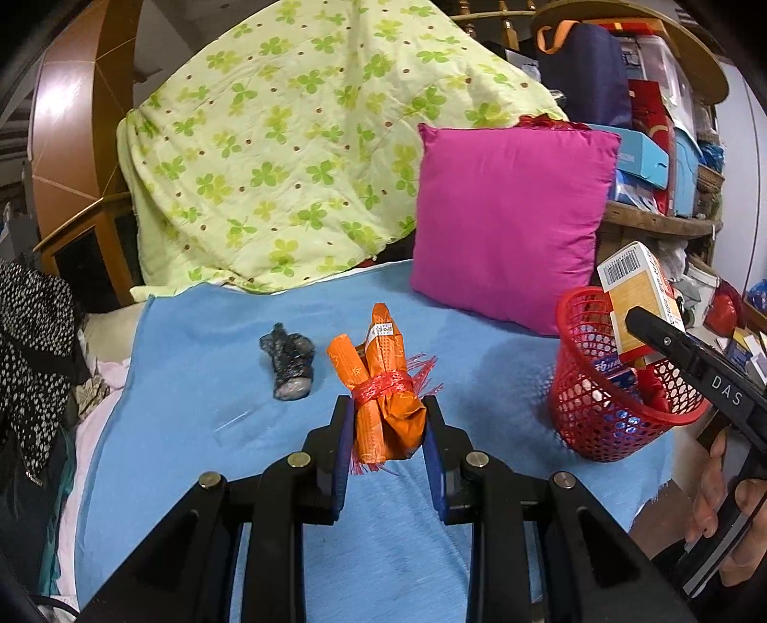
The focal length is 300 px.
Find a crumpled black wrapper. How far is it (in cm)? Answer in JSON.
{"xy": [288, 362], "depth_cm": 40.3}
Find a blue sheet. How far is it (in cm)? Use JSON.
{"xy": [192, 345], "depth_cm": 54.5}
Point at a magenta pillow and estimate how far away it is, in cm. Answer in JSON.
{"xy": [508, 225], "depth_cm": 40.8}
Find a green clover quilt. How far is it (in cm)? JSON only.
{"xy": [297, 158], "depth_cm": 85.5}
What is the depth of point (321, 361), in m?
0.475
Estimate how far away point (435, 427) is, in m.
0.098
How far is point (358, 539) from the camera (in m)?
0.234
